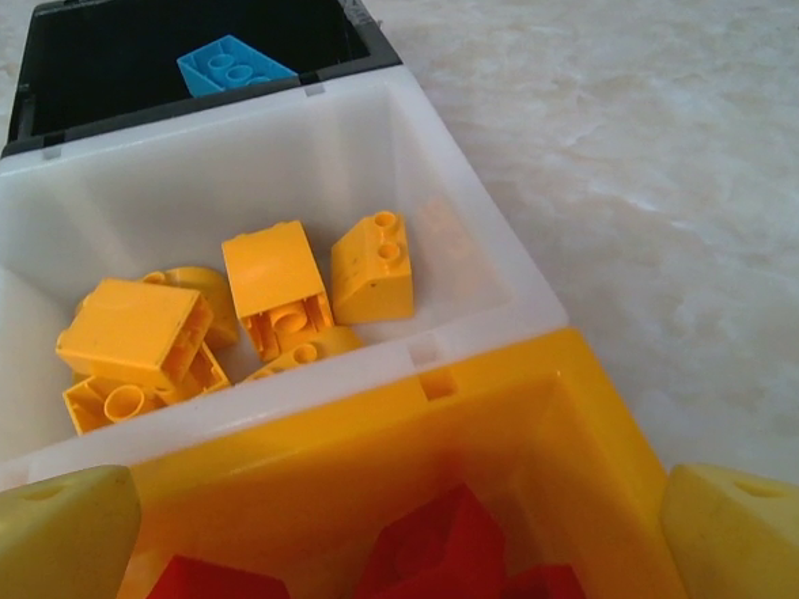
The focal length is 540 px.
The red lego near (435,560) - up or down from the gripper's centerline in the wrist image? down
Out of the yellow lego near (373,279) and the blue lego near (227,64), which is closer to the end effector? the yellow lego
